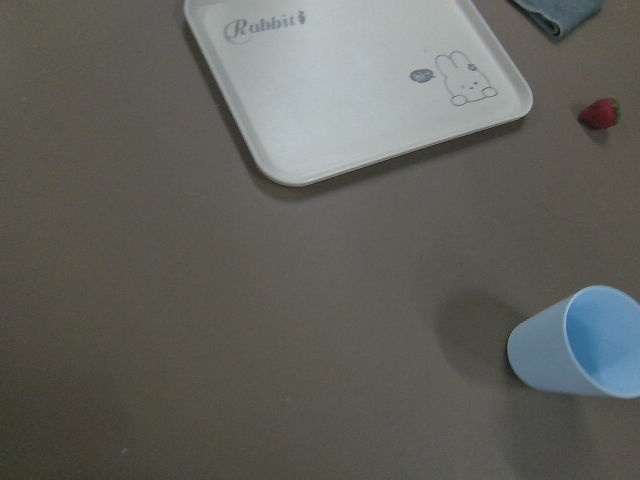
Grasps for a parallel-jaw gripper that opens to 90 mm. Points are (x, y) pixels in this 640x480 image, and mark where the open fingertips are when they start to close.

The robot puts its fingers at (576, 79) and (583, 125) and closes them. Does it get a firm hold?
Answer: No

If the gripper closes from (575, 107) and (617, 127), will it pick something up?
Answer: Yes

